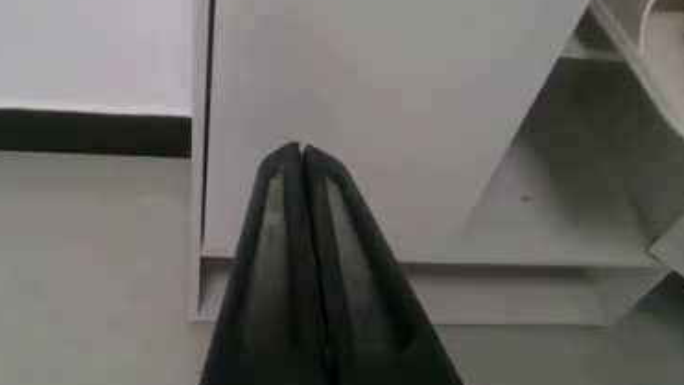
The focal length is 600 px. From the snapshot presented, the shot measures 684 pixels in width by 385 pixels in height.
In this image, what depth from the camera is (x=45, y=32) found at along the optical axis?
673 millimetres

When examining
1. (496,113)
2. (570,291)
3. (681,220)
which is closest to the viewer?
(496,113)

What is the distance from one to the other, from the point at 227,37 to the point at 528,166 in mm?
468

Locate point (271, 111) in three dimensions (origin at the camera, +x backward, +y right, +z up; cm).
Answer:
(-46.1, -5.7, 6.4)

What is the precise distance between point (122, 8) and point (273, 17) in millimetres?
357

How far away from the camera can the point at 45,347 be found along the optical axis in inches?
24.52

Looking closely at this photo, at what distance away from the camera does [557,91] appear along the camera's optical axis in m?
0.835

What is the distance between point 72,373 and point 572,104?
70.8 centimetres

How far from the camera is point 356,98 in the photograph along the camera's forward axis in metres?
0.467

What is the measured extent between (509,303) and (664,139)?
262 millimetres

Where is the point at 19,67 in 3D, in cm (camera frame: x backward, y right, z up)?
(-69.9, -41.1, 16.0)

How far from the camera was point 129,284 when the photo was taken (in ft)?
2.285

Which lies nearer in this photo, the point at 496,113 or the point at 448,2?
the point at 448,2

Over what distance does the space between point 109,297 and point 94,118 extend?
0.804 ft

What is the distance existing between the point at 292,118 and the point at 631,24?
265mm

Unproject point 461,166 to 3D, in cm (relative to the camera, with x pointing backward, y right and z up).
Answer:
(-54.4, 10.1, 2.3)

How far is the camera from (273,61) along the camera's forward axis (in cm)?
42.7

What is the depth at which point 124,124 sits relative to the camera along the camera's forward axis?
0.771 metres

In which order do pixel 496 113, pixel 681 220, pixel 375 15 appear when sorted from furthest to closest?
pixel 681 220 → pixel 496 113 → pixel 375 15

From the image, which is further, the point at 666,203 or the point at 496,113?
the point at 666,203

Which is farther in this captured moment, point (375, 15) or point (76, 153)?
point (76, 153)

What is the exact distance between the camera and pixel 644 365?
31.87 inches

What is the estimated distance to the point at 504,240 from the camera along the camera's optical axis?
2.245 feet
